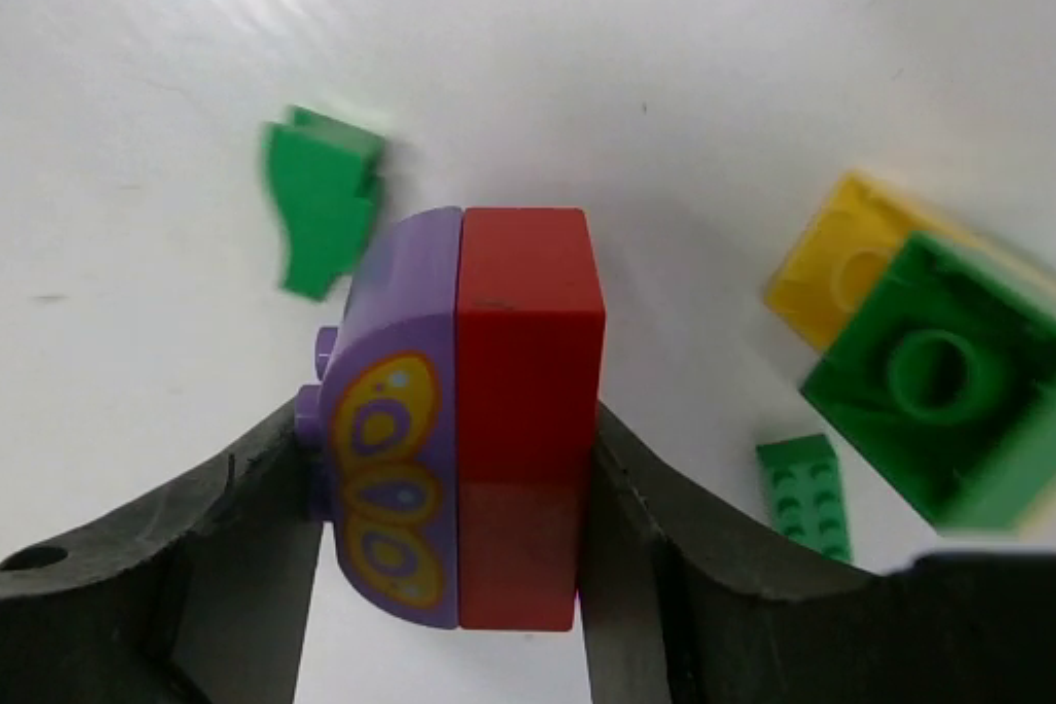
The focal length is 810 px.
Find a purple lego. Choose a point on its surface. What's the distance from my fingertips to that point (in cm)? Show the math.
Where the fingertips would meet: pixel (446, 409), depth ≈ 14.9 cm
Purple lego: pixel (379, 416), depth ≈ 11.5 cm
Ahead = object depth - fingertip depth = 11.5 - 14.9 = -3.4 cm
Right of the fingertips ≈ -0.8 cm
Down from the fingertips ≈ -0.3 cm
Straight-line distance = √(ahead² + right² + down²) = √((-3.4)² + (-0.8)² + (-0.3)²) = 3.5 cm
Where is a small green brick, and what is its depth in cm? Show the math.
Position in the image: (799, 468)
Edges: (770, 509), (840, 496)
Size in the image = √((840 - 770)² + (509 - 496)²) = 71 px
True size ≈ 1.6 cm
Distance = focal length × true size / size in the image = 810 × 1.6 / 71 = 18.3 cm
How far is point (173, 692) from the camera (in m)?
0.07
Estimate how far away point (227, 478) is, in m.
0.10
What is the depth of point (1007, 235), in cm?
15.8
